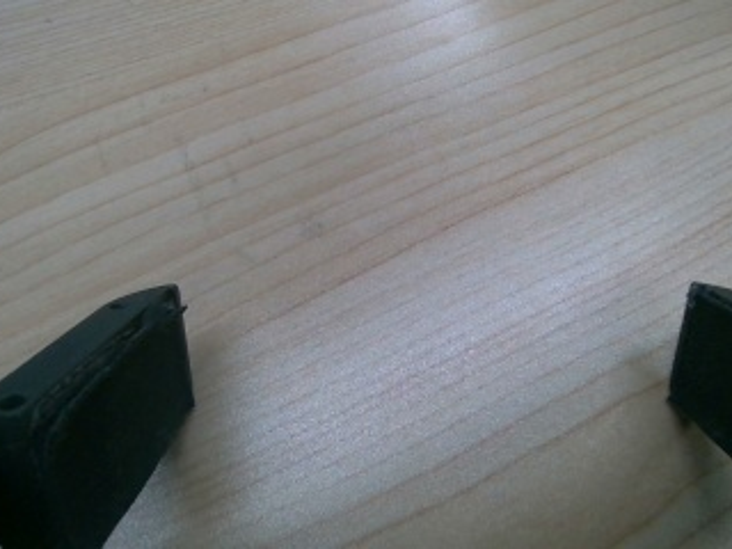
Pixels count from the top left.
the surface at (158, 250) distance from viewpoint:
11.3 centimeters.
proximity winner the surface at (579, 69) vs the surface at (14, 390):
The surface at (14, 390).
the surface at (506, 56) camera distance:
13.6 centimeters.
